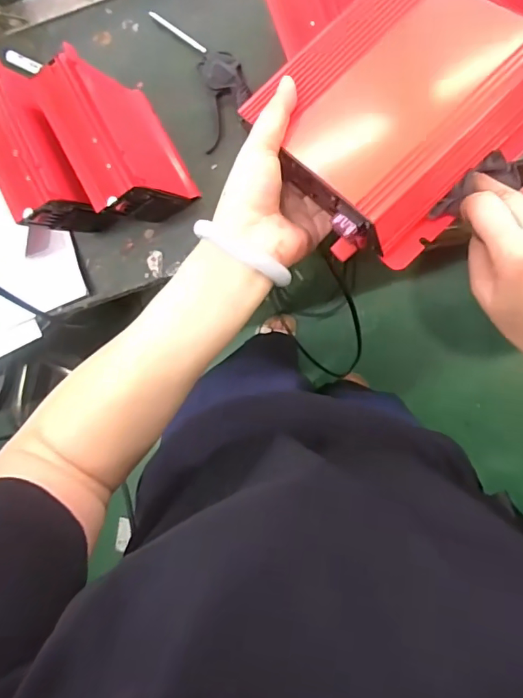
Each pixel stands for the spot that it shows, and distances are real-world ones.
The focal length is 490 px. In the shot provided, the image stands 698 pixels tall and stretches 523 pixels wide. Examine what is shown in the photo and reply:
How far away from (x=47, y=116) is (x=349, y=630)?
53.3 cm

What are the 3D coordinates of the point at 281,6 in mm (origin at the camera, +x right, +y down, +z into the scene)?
(21, -363, 471)

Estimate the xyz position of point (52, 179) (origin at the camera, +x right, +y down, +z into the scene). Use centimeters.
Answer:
(-22.2, -18.2, 50.3)

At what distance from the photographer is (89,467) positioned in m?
0.339

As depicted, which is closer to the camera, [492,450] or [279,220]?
[279,220]

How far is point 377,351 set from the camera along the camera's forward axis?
4.328 ft

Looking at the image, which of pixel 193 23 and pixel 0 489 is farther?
pixel 193 23

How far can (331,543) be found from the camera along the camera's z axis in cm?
24.0

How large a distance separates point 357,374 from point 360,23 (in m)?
1.049

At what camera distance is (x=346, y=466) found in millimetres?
316

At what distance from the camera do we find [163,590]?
0.207m

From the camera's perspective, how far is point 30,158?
507 mm

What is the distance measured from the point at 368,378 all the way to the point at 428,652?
3.793 ft

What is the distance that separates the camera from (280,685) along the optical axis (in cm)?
18.6

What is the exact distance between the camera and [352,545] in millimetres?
241

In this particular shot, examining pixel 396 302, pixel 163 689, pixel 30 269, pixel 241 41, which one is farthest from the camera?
pixel 396 302

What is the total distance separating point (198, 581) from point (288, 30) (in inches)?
19.81

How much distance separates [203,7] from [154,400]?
547 millimetres

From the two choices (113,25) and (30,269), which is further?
(30,269)

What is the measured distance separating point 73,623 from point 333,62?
0.362 meters

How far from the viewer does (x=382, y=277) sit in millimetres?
1249

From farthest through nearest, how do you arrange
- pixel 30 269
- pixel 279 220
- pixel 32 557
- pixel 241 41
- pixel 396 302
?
pixel 396 302 > pixel 30 269 > pixel 241 41 > pixel 279 220 > pixel 32 557

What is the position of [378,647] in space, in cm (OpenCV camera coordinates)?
(4.5, 11.0, 20.5)
